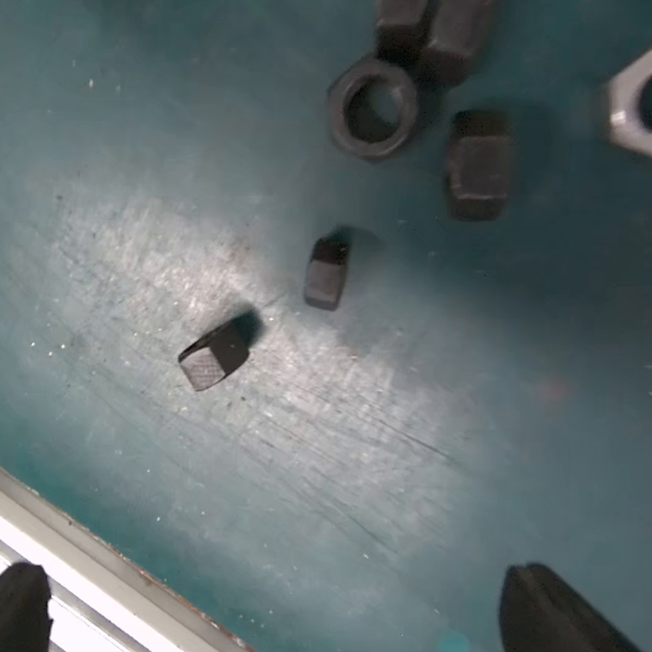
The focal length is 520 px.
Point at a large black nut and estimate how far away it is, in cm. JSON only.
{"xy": [375, 89], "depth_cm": 14.9}
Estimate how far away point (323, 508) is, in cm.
18.2
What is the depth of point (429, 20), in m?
0.138
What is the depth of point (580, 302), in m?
0.149
